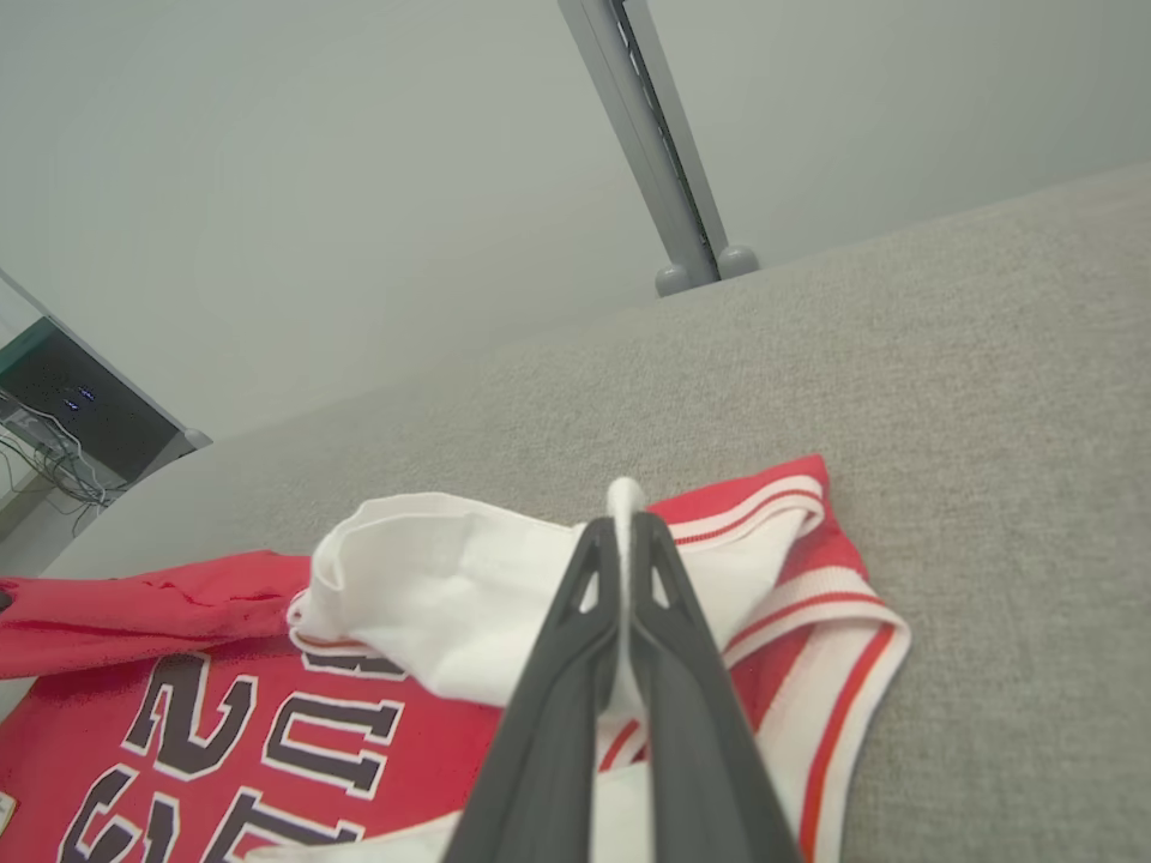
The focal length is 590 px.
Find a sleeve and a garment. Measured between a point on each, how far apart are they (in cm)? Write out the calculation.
Sleeve: pixel (74, 625), depth ≈ 24.5 cm
Garment: pixel (198, 744), depth ≈ 21.4 cm
Gap in the image plane ≈ 8.4 cm
Depth gap = 24.5 - 21.4 = 3.1 cm
Distance = sqrt(gap in the image plane^2 + depth gap^2) = sqrt(8.4^2 + 3.1^2) = 9.0 cm
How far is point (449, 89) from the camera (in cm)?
56.7
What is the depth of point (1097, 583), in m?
0.125
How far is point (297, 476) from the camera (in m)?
0.365
